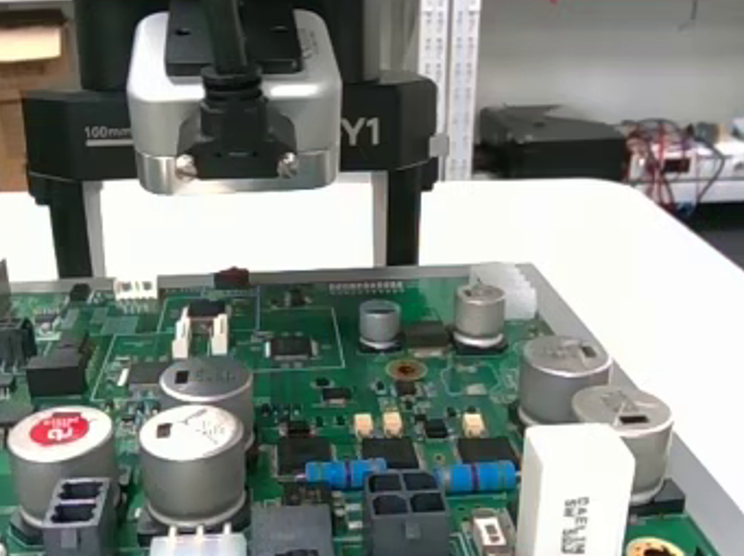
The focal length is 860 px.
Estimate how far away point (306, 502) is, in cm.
15.7
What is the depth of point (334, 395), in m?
0.194
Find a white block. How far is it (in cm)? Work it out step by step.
Location: (572, 493)
Edges: (517, 509), (626, 516)
Apparent span = sqrt((626 - 517)**2 + (516 - 509)**2) = 109 px
Real span ~ 1.7 cm
Depth = focal length * real span / apparent span = 860 * 1.7 / 109 = 13.4 cm
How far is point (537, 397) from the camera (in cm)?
17.5
